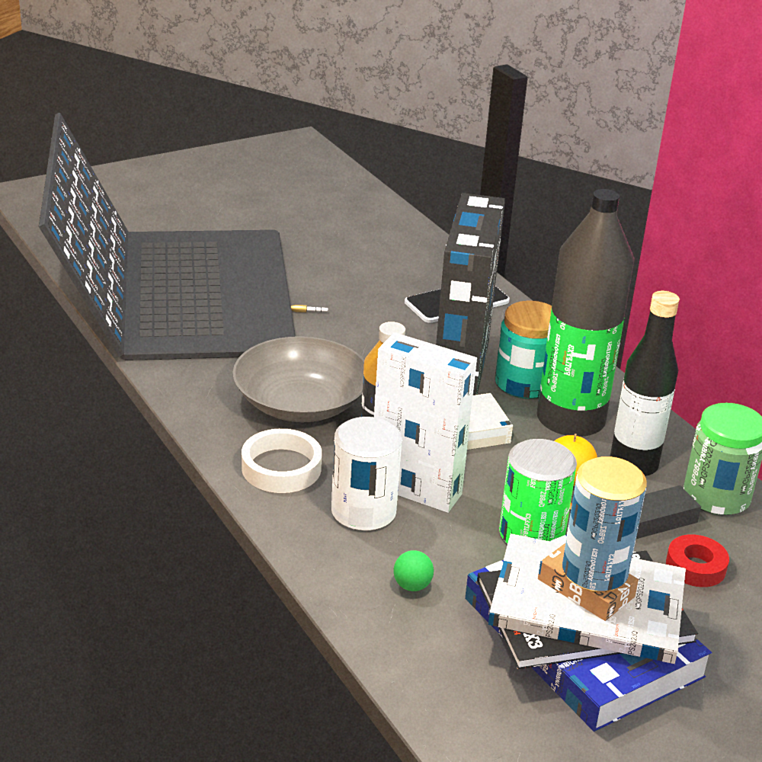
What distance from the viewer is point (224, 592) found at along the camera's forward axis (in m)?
2.661

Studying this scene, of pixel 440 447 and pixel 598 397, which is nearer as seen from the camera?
pixel 440 447

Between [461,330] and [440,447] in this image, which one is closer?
[440,447]

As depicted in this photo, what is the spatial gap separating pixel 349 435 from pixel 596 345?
338mm

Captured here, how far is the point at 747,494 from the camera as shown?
1609 mm

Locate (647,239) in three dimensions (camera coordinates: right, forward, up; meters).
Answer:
(0.600, 3.144, 0.318)

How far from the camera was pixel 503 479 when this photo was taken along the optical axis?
1.656 m

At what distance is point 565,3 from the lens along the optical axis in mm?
4101

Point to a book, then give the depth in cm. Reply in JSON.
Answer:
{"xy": [573, 622], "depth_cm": 136.6}

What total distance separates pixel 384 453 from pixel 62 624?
1.268 metres

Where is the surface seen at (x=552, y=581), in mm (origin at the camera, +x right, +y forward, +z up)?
(172, 1402, -202)

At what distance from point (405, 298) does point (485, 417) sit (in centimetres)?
33.1

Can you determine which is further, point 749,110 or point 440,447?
point 749,110

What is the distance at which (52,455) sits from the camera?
298.9cm

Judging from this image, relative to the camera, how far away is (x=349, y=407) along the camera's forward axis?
67.60 inches

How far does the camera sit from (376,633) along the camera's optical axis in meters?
1.428

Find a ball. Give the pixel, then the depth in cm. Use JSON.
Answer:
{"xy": [413, 571], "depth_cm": 145.8}

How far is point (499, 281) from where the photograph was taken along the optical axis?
6.746 feet

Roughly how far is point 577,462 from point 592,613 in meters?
0.275
